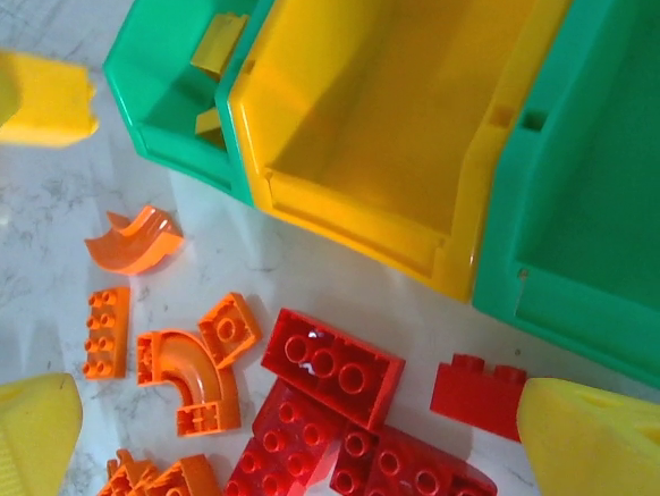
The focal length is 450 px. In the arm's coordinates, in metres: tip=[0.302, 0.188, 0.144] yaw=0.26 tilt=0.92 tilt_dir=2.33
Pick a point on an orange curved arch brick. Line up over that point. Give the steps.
Orange curved arch brick: at (132, 246)
Where the gripper would land: (435, 394)
Error right in the picture ≈ -0.210 m
Error up in the picture ≈ 0.095 m
Picture right, in the arm's axes = (cos(yaw), sin(yaw)) = (cos(0.26), sin(0.26)) = (0.966, 0.257)
Picture up, in the arm's axes = (-sin(yaw), cos(yaw)) = (-0.257, 0.966)
Move = error right · picture right + error up · picture up = -0.210 · (0.966, 0.257) + 0.095 · (-0.257, 0.966) = (-0.227, 0.038) m
Target = tip + move = (0.302, 0.188) + (-0.227, 0.038) = (0.075, 0.226) m
Length of the move = √((-0.227)² + 0.038²) = 0.230 m
Lined up already (within 0.02 m)? 0.230 ≥ 0.02, so no
